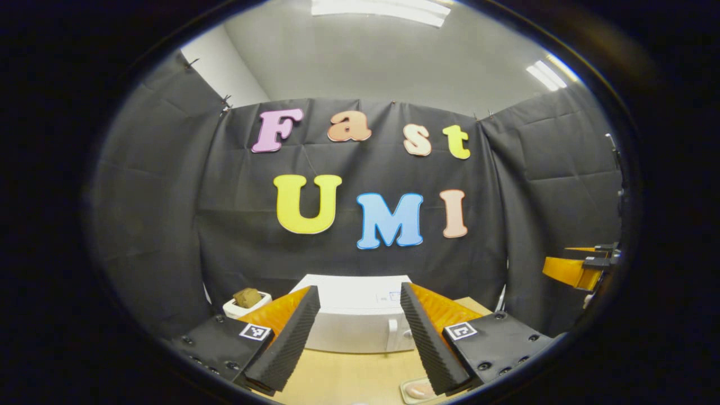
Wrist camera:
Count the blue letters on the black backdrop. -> There is one blue letter.
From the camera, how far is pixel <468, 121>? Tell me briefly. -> It's 1151 millimeters away.
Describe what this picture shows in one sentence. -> A fisheye view shows two gripper fingers in front of a white boxy appliance on a light wooden surface, with colorful letters spelling "Fast UMI" on a black cloth backdrop.
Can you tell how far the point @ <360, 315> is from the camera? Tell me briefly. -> Roughly 424 millimeters.
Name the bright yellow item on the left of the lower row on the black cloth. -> A letter U.
